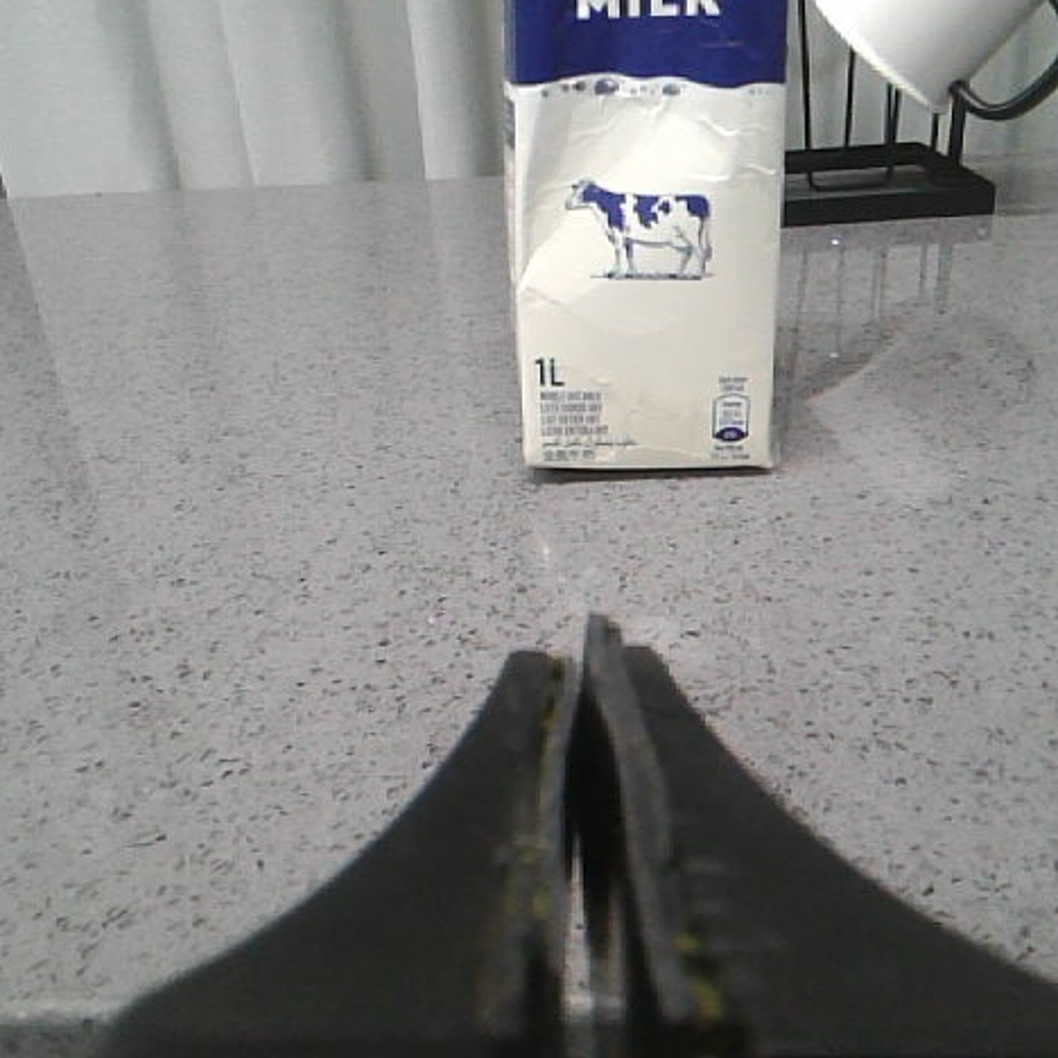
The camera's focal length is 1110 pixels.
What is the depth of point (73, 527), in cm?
32.6
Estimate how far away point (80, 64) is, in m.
0.719
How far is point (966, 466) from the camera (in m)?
0.328
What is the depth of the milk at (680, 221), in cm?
29.7
